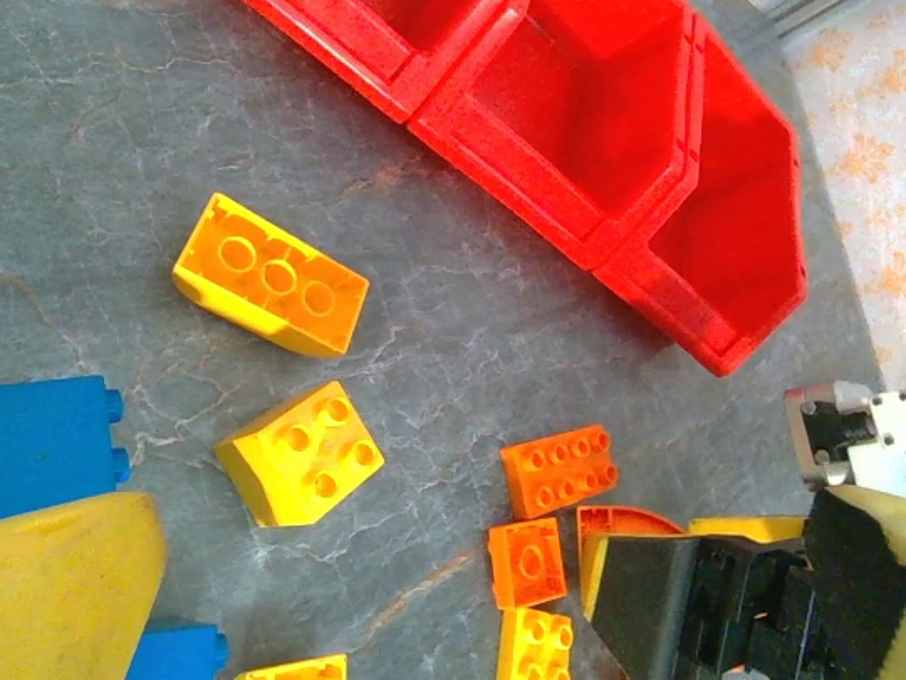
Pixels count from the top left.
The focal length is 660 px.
the orange clip-ended brick at x=556, y=470 width (real): 1.2 inches
camera-nearest of the orange clip-ended brick at x=556, y=470 and the blue block at x=27, y=445: the blue block
